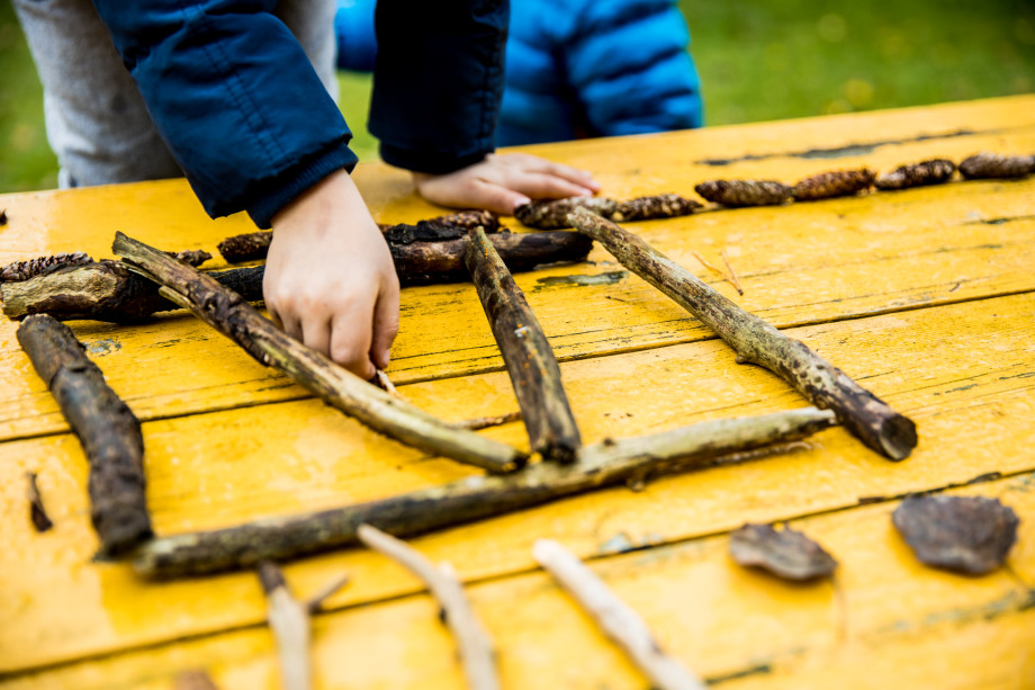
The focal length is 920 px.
Among the stick at (476, 498) and the small wood chip at (957, 531), which one is larger lengthwise?
stick
